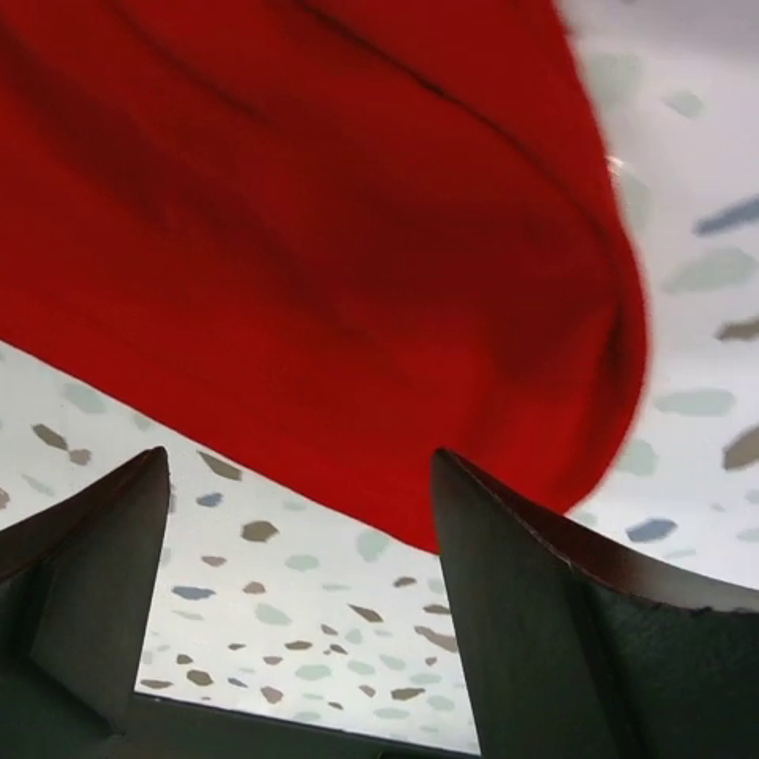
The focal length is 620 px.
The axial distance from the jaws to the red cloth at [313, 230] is 45 mm.
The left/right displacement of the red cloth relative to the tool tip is 4 mm right.
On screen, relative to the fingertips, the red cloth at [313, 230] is higher.
